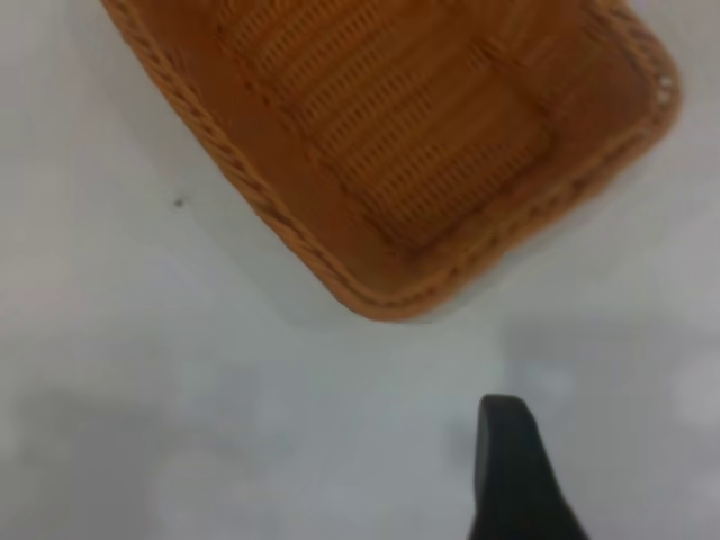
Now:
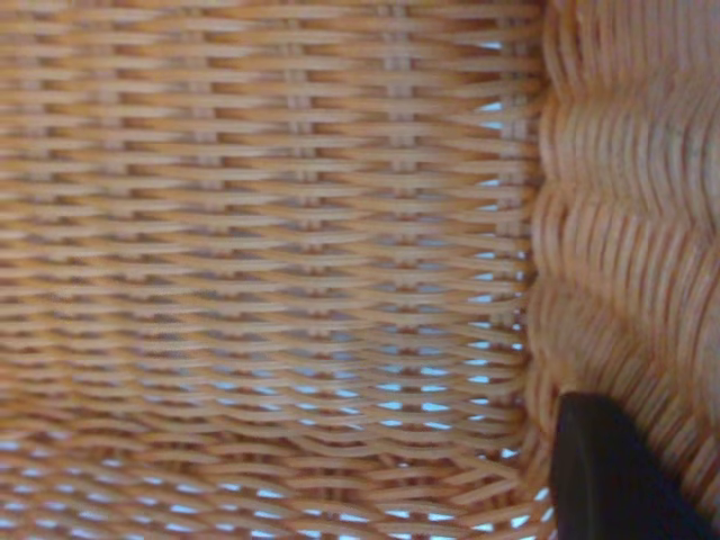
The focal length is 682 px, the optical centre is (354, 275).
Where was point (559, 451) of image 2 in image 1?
on the gripper
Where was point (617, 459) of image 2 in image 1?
on the gripper
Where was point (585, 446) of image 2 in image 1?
on the gripper
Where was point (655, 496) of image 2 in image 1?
on the gripper
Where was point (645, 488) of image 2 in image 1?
on the gripper
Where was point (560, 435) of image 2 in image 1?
on the gripper
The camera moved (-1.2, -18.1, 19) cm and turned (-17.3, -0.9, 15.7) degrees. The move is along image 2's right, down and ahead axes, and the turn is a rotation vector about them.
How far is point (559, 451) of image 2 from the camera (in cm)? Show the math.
In image 1: it moves with the camera, so can't triangulate
Estimated depth ≈ 12.0 cm
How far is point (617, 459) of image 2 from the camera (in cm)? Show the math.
In image 1: it moves with the camera, so can't triangulate
Estimated depth ≈ 10.2 cm
